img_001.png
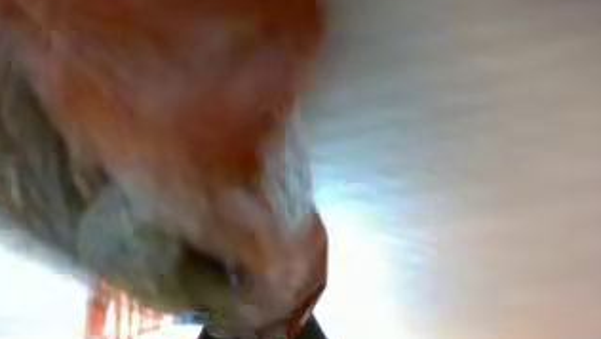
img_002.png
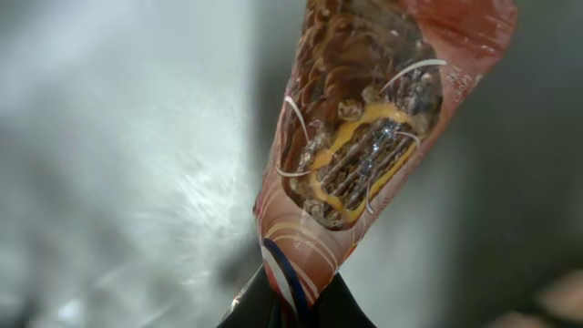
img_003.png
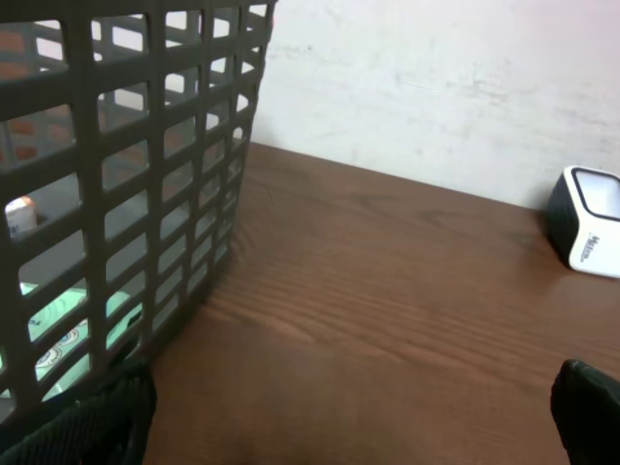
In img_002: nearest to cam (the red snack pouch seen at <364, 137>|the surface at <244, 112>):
the red snack pouch seen at <364, 137>
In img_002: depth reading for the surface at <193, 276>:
14.7 cm
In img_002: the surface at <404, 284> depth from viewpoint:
14.8 cm
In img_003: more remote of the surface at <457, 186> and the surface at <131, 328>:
the surface at <457, 186>
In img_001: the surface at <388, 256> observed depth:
11.3 cm
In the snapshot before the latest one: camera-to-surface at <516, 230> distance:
14.2 cm
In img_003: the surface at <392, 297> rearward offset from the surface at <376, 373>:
7.3 cm
